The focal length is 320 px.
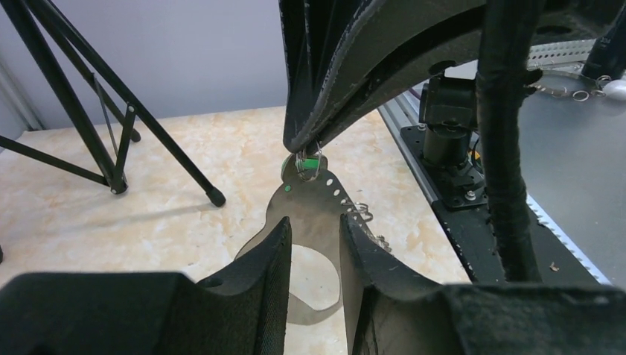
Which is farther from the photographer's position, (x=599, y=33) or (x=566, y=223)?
(x=566, y=223)

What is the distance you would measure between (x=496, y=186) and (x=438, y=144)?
15.24 inches

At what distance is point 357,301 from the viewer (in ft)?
0.266

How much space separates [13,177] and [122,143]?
286mm

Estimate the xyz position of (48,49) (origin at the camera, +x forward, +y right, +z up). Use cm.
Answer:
(35.1, -28.9, 13.9)

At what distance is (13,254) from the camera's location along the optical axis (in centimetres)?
39.9

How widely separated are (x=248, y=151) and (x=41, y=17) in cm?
30.2

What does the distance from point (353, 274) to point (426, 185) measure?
388 mm

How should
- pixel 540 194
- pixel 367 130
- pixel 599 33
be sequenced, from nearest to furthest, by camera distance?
pixel 599 33 → pixel 540 194 → pixel 367 130

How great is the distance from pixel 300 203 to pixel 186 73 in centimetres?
59.5

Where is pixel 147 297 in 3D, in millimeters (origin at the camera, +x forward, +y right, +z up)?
(33, -17, -12)

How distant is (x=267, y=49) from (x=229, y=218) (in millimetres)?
385

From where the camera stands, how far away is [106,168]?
0.440 m

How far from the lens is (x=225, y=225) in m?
0.417

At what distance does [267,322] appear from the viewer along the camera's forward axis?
0.074 metres

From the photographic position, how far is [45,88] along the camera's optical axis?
2.168 feet

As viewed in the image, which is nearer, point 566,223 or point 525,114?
point 566,223

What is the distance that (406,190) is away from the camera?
448 millimetres

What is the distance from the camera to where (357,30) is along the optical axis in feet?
0.283

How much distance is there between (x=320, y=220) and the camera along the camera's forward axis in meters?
0.177

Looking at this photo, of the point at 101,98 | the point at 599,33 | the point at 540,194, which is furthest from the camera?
the point at 101,98

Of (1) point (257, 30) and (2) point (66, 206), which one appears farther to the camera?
(1) point (257, 30)

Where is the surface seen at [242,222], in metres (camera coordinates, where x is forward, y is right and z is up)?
(0.420, -0.092, -0.059)
